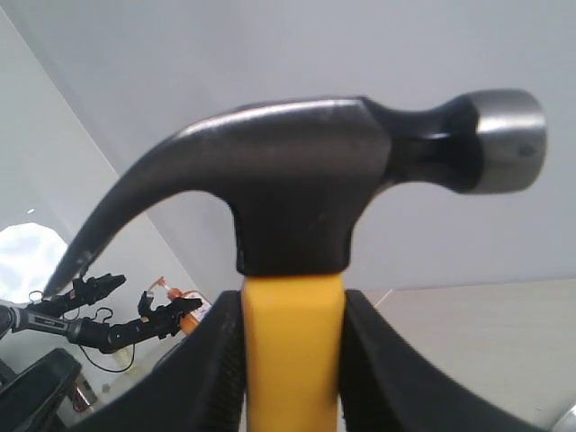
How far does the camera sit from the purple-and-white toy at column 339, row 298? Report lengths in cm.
Purple-and-white toy not visible.

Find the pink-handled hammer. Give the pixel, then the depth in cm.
Not visible.

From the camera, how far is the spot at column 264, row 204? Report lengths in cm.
Roughly 8.9 cm.

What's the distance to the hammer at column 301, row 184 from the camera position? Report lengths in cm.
Roughly 8.6 cm.

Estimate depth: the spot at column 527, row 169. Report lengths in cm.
Roughly 8.4 cm.

